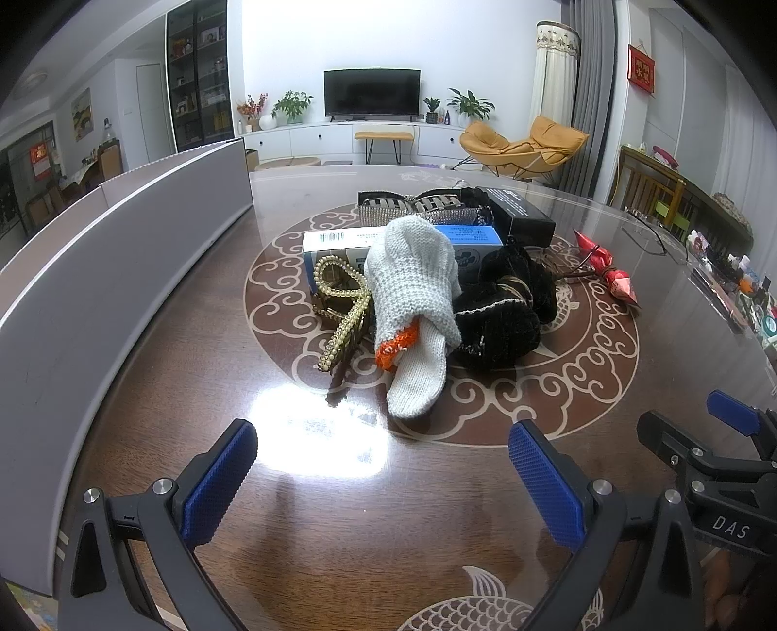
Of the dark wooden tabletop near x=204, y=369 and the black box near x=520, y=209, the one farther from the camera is the black box.
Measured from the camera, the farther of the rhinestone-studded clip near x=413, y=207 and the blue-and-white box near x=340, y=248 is the rhinestone-studded clip.
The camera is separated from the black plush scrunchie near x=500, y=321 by 6.1 inches.
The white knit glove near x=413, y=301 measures 1.5 inches across.
